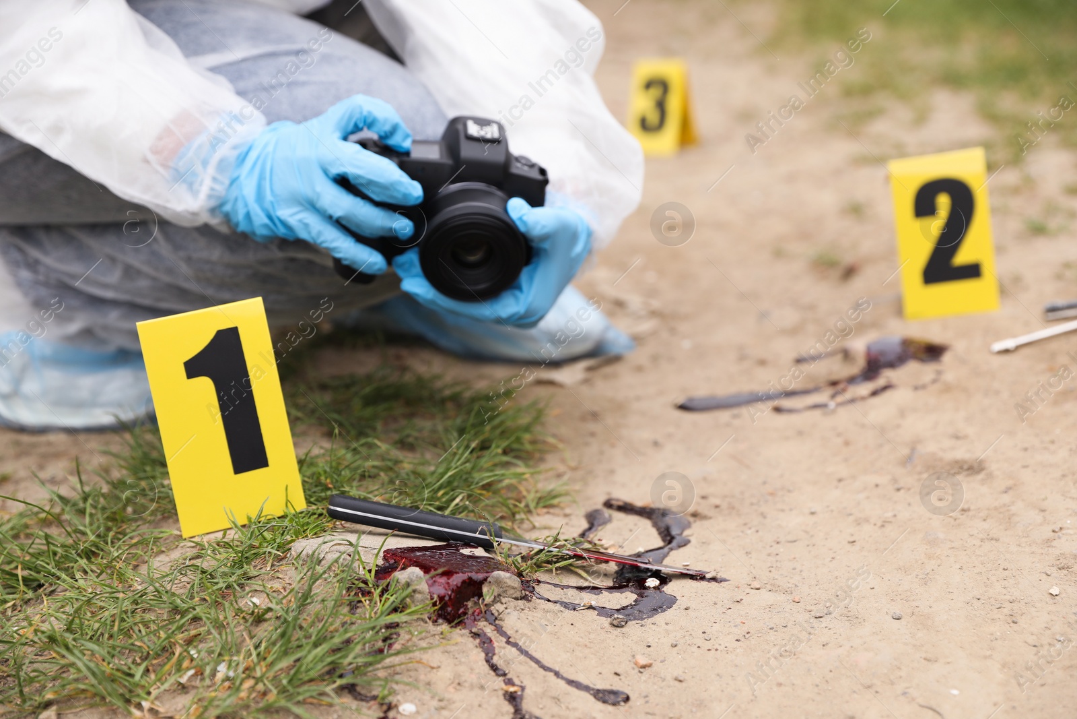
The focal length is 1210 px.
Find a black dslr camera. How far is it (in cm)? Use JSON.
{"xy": [462, 208], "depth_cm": 71.8}
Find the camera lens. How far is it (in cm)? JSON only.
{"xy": [472, 242], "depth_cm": 73.6}
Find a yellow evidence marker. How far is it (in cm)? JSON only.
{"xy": [222, 414], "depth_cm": 68.0}
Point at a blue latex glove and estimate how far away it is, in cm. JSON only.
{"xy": [311, 190], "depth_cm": 73.4}
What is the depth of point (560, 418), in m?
0.877
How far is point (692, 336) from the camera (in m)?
1.016
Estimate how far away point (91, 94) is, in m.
0.715
